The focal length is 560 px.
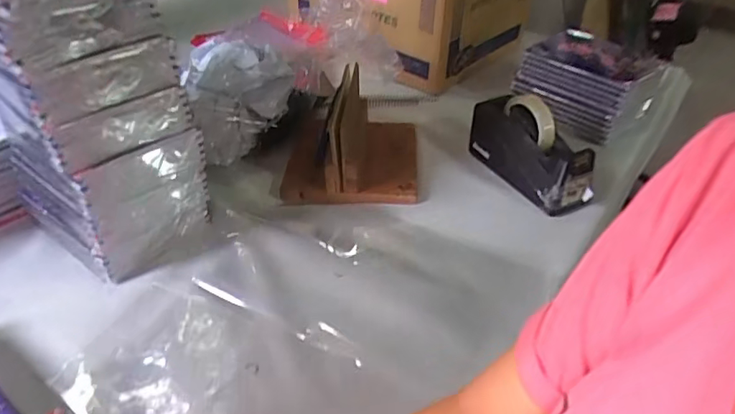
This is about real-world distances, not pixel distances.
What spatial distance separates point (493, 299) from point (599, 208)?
0.247 meters

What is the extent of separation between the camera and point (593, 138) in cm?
93.0

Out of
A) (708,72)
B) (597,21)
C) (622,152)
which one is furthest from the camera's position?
(597,21)

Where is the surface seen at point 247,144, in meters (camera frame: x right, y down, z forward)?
(-0.185, -0.096, 0.864)

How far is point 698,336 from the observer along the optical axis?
22.2cm

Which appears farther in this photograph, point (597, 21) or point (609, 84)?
point (597, 21)

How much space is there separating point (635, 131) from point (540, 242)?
15.04 inches

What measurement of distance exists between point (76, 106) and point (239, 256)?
0.256m

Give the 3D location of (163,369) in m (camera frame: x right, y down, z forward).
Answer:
(-0.212, 0.168, 0.577)

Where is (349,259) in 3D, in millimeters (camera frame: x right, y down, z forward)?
(-22, 67, 709)

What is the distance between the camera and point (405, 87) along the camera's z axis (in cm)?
102.7

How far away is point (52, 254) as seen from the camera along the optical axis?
2.302ft

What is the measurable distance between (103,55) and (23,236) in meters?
0.329

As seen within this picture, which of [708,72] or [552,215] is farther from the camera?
[708,72]

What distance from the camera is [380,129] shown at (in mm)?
927

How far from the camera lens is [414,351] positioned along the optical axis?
60.0 centimetres

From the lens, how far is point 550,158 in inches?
30.83

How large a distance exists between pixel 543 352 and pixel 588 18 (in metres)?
2.435

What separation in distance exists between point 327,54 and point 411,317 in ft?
1.696

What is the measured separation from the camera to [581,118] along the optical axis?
0.938m

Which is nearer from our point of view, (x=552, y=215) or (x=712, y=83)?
(x=552, y=215)

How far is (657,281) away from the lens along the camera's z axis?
0.246m

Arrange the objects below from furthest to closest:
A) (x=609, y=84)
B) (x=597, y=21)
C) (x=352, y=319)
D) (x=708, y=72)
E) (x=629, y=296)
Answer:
1. (x=597, y=21)
2. (x=708, y=72)
3. (x=609, y=84)
4. (x=352, y=319)
5. (x=629, y=296)
